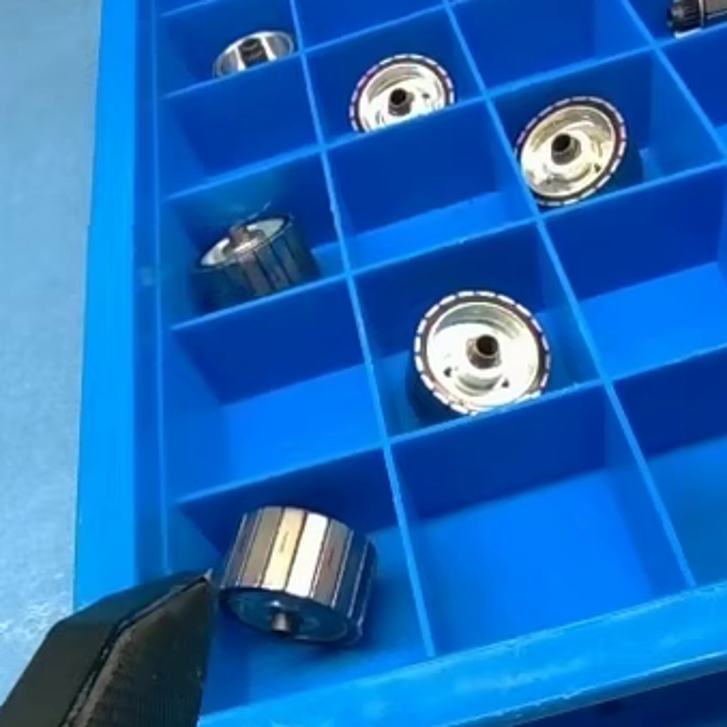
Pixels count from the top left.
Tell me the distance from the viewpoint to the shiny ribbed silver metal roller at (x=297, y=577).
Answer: 19.1 cm
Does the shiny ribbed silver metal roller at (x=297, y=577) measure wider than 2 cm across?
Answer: yep
